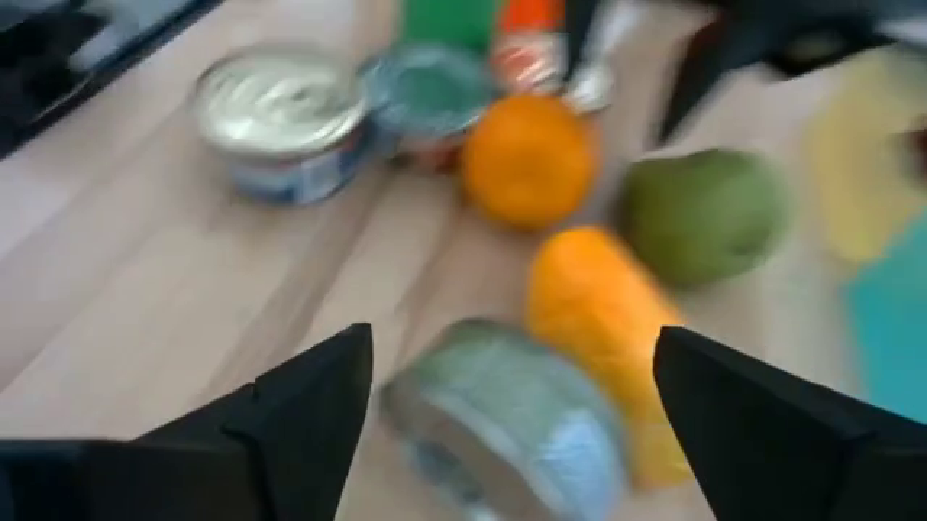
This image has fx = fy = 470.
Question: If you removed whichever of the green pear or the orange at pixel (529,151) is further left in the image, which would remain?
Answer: the green pear

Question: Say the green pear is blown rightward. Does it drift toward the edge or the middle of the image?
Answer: the edge

